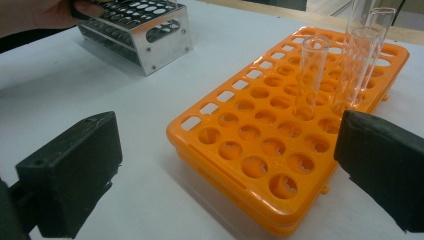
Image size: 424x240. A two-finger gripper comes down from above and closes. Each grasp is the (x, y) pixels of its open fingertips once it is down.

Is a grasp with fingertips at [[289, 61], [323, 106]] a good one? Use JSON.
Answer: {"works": true}

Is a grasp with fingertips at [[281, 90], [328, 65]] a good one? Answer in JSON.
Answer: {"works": false, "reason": "blocked"}

